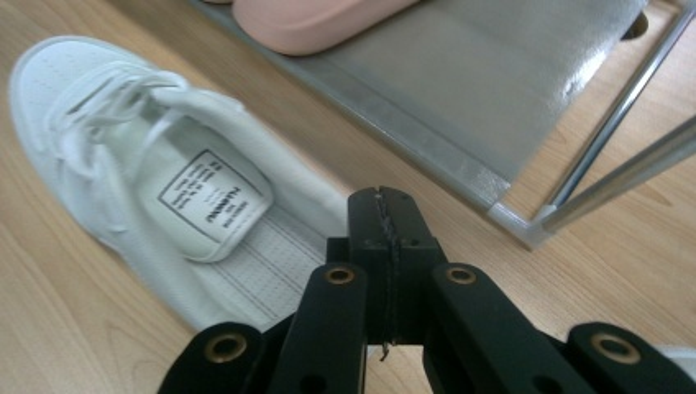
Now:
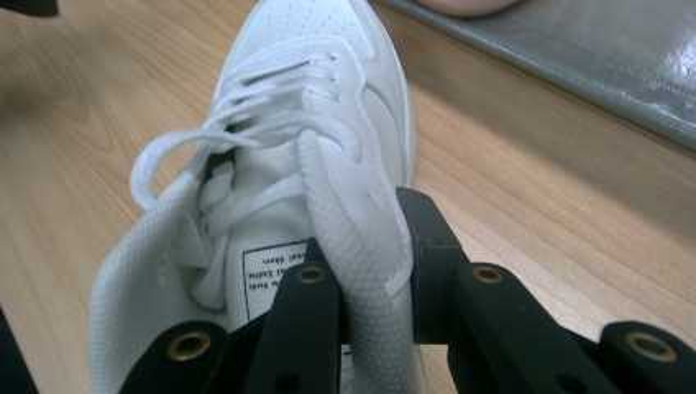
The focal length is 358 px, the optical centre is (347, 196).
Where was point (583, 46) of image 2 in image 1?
[375, 87]
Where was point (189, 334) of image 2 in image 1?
on the gripper
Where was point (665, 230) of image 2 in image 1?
hidden
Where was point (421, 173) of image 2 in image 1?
hidden
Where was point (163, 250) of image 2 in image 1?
out of view
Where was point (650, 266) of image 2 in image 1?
hidden
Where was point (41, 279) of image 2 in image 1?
out of view
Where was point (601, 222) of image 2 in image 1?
hidden
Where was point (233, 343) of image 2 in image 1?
on the gripper
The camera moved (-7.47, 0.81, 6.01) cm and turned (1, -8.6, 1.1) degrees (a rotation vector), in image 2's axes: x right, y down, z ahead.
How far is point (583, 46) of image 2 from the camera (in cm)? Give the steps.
In image 1: (375, 87)
Lens distortion: small
With the camera's turn undone = (375, 87) rotated by (-1, 8.6, -1.1) degrees = (428, 90)
Shift in x = 428 - 583 = -155 px
Pixels from centre = 428 - 347 = 81 px
Depth = (focal length * move right - pixels from centre * move ahead) / shift = (358 * (-7.47) - 81 * 6.01) / (-155) = (-2674.26 - 486.81) / (-155) = -3161.07 / (-155) = 20.4 cm
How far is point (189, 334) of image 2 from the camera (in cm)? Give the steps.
In image 1: it moves with the camera, so can't triangulate
Estimated depth ≈ 5.9 cm
